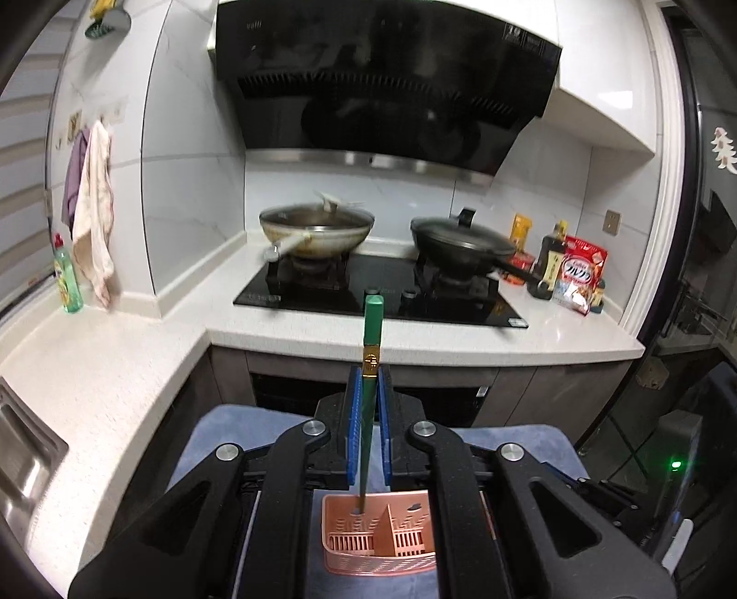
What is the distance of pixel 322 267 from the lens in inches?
31.28

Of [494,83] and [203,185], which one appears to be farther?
[203,185]

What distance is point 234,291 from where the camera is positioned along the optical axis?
26.72 inches

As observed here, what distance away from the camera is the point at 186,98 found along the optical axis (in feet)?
1.450

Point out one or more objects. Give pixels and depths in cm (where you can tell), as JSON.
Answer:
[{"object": "steel sink", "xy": [23, 460]}, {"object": "green soap bottle", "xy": [67, 276]}, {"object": "green chopstick", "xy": [371, 323]}, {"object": "pink slotted utensil holder", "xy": [383, 539], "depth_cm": 21.2}]

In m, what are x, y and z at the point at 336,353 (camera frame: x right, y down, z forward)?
(-0.066, 0.109, 0.559)

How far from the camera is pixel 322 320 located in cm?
61.6

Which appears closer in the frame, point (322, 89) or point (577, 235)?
point (322, 89)

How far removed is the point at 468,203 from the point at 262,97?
32.31 inches

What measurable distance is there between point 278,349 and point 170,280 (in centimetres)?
33.1

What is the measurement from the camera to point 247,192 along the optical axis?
37.72 inches

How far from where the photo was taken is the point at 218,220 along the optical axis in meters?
0.784

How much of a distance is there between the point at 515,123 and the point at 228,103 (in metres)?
0.883

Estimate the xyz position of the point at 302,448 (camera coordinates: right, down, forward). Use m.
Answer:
(-0.018, 0.041, 0.068)

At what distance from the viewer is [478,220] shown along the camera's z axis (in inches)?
40.58

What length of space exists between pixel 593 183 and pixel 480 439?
1197 millimetres

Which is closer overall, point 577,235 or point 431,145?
point 431,145

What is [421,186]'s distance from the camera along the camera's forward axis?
972 mm
